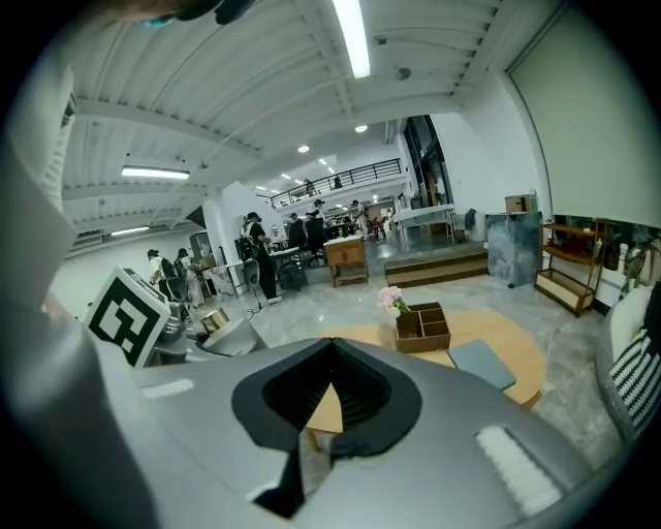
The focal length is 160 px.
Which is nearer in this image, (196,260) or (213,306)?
(213,306)

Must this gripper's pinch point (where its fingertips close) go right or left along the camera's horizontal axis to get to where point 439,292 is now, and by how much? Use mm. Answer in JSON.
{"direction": "right", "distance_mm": 1227}

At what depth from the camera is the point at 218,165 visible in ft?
7.80

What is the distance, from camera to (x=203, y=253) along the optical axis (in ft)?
13.37

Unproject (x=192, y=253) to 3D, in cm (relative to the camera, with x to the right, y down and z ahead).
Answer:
(-457.0, -31.6, 410.1)

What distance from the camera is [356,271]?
268.7 centimetres

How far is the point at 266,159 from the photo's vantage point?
2582 millimetres

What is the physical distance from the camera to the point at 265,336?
1.53 metres

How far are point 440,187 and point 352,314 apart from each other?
4350mm

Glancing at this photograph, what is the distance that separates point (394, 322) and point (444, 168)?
14.946ft

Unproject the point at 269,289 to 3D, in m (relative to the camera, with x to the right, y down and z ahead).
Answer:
(-1.018, 0.426, 2.387)

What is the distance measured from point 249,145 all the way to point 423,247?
3.62 metres

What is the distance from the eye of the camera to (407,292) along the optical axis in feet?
5.85

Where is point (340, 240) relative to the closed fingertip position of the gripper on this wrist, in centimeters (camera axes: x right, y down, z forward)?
(12.9, -41.5, 232.1)

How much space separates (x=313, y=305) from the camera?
6.803 ft

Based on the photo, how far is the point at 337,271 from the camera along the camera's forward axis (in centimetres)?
275.8

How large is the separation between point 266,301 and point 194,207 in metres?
3.72

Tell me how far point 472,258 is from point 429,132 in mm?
3810

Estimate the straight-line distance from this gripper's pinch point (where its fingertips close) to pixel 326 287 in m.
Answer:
2.52

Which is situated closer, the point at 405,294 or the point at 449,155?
the point at 405,294

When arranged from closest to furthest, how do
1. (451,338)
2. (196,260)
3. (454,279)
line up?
1. (451,338)
2. (454,279)
3. (196,260)

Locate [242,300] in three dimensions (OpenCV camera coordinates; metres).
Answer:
(-1.856, 0.758, 2.911)

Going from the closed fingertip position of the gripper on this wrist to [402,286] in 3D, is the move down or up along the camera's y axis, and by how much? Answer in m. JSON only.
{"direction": "down", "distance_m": 0.253}

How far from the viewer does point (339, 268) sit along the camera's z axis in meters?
2.76

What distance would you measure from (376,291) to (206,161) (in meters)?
3.65

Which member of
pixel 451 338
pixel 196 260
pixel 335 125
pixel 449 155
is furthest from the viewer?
pixel 196 260

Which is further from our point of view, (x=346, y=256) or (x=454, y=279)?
(x=346, y=256)
